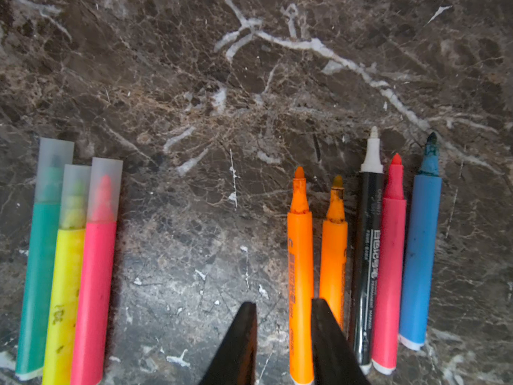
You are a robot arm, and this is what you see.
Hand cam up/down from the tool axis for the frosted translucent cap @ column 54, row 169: up
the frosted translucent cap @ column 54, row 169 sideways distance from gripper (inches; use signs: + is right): -5
